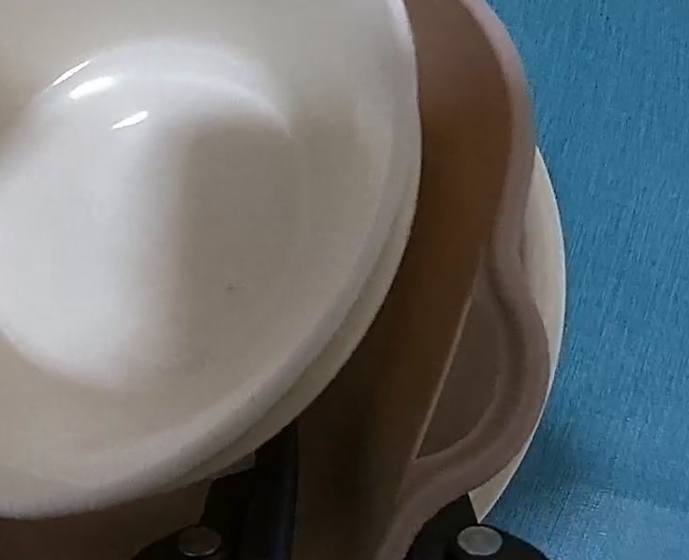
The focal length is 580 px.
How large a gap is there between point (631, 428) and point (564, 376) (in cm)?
2.4

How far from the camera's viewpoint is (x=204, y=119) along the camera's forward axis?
14.1 cm

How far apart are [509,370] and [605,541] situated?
8.1cm

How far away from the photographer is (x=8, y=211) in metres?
0.139

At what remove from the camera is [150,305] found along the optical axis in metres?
0.132

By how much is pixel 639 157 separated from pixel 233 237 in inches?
4.51

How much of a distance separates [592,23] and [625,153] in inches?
1.74

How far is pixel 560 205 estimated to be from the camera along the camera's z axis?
0.149 meters

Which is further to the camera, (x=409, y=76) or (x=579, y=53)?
(x=579, y=53)

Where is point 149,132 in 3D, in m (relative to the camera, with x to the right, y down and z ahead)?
(-0.051, -0.039, 0.142)

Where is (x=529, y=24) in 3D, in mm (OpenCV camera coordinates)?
(57, -78, 157)

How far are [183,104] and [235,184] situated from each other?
0.029 meters

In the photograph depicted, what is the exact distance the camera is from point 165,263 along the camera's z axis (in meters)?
0.134

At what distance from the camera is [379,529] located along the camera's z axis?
0.289 feet

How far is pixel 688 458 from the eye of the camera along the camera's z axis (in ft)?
0.435

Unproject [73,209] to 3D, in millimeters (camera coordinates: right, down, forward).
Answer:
(-71, -19, 139)

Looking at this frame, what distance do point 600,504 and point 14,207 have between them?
17.8 centimetres

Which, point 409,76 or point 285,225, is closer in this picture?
point 409,76

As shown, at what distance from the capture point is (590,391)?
13.9 cm

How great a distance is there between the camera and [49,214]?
0.139 metres

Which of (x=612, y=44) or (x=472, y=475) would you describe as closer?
(x=472, y=475)
